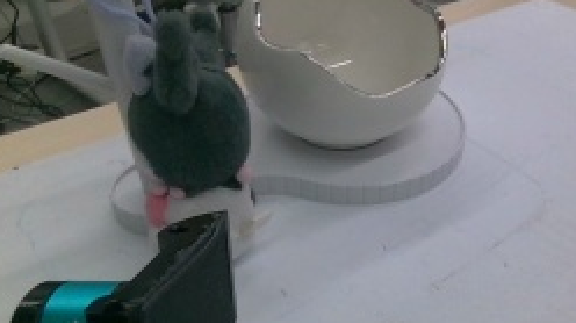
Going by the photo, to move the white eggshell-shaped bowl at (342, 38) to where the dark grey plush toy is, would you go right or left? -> left
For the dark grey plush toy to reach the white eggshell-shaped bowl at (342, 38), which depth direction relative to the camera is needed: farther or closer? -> farther
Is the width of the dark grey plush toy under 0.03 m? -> no
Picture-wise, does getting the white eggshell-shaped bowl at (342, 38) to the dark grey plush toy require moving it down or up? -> down
